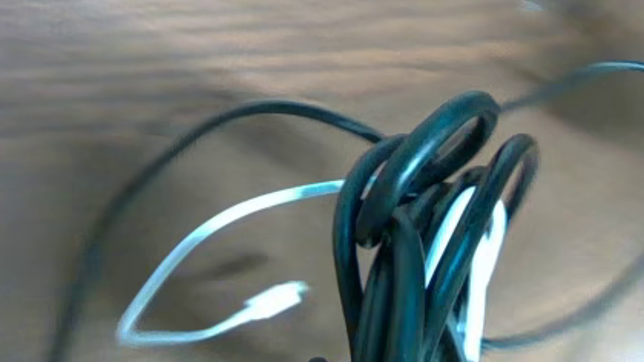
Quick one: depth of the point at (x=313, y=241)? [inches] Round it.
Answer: Maybe 10 inches.
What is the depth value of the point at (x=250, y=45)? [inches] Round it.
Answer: Roughly 12 inches from the viewpoint.
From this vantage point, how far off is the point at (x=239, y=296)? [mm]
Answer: Maybe 243 millimeters.
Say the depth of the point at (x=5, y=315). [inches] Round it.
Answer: Roughly 8 inches.
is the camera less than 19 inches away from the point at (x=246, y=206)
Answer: yes
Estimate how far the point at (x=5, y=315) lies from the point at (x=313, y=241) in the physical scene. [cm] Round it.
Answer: About 14 centimeters.
